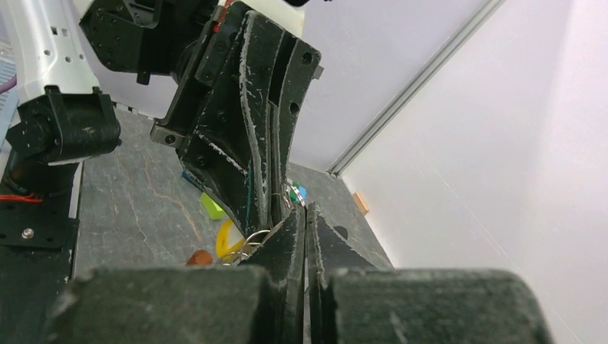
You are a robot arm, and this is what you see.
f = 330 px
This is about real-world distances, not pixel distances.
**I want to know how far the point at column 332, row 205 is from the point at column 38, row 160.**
25.5 inches.

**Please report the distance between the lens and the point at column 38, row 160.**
14.4 inches.

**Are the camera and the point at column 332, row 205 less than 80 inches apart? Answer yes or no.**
Yes.

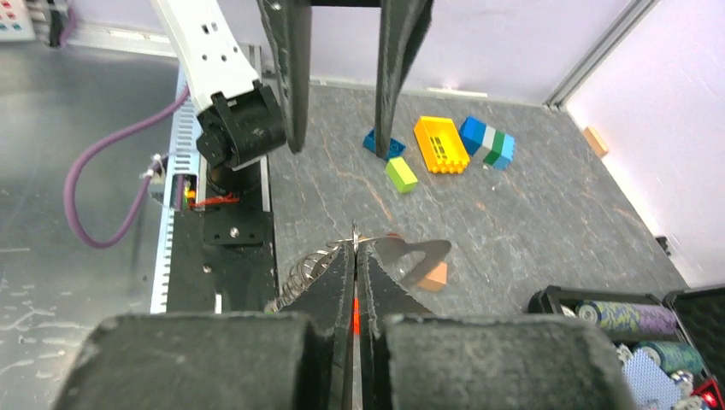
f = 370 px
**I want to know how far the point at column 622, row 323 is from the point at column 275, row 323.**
22.1 inches.

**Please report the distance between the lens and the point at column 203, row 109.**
14.7 inches.

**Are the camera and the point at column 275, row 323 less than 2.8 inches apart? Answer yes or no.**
Yes.

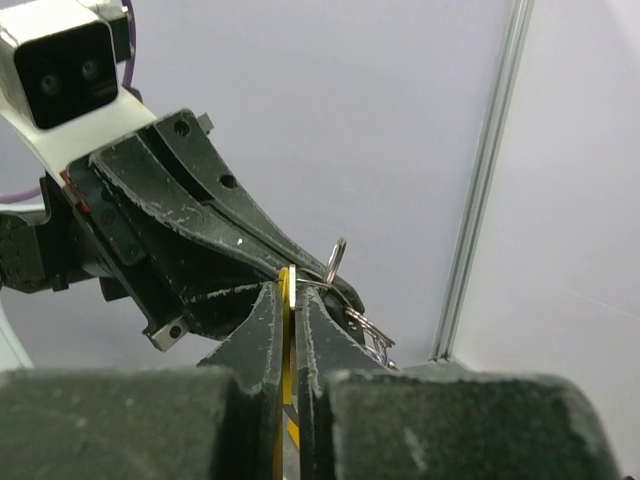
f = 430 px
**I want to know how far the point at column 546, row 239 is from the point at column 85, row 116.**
31.5 inches.

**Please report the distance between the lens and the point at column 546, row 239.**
31.5 inches.

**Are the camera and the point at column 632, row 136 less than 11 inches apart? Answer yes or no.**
No.

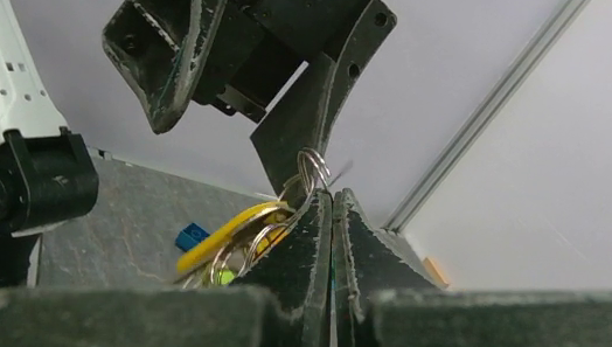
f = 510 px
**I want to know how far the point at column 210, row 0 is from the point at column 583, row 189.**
32.2 inches.

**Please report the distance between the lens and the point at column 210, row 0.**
7.5 inches.

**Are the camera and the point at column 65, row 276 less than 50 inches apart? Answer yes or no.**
Yes.

